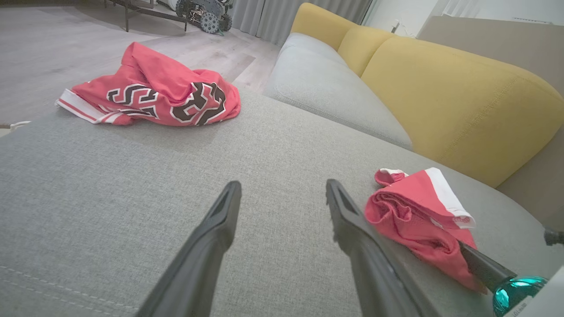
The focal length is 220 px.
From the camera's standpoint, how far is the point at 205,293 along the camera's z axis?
61 mm

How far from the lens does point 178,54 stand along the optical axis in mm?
1561

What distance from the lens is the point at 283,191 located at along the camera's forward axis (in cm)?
26.2

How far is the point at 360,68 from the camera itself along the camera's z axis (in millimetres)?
1630

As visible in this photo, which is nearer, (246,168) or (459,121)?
(246,168)

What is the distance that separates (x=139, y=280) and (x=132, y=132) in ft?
0.573

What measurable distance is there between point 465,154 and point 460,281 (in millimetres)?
608

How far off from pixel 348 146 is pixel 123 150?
1.153ft

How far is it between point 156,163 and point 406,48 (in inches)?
52.92

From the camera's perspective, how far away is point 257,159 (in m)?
0.289

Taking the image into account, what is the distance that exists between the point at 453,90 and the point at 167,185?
0.911 metres

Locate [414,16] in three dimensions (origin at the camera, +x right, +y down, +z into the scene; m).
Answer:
(1.097, -1.251, 1.719)

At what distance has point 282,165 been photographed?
29.6 centimetres

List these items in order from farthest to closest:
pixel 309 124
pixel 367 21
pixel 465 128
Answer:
pixel 367 21 > pixel 465 128 > pixel 309 124

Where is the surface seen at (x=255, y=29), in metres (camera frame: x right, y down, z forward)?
(-0.413, -2.140, 3.286)

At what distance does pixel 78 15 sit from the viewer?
148.6 cm

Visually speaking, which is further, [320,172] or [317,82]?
[317,82]

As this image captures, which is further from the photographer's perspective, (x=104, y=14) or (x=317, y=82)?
(x=104, y=14)

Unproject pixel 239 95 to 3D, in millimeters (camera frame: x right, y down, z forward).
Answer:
(-89, -150, 447)

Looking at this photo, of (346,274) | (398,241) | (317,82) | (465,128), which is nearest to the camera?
(346,274)

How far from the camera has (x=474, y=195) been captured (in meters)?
0.450

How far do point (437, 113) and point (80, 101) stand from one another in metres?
0.952

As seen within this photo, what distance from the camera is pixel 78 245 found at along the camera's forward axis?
162 mm
